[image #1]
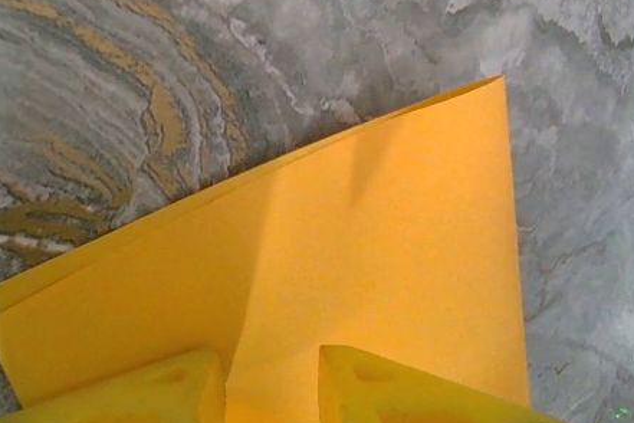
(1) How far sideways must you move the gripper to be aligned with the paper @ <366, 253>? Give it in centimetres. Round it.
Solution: Right by 2 centimetres.
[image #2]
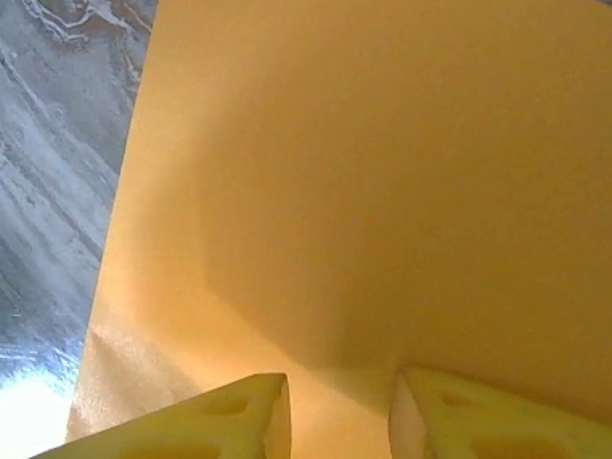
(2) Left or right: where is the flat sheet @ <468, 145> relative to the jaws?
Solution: Right.
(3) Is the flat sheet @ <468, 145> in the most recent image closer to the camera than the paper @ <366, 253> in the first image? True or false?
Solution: True.
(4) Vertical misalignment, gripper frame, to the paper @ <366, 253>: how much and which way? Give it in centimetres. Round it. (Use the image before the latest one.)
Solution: Up by 1 centimetre.
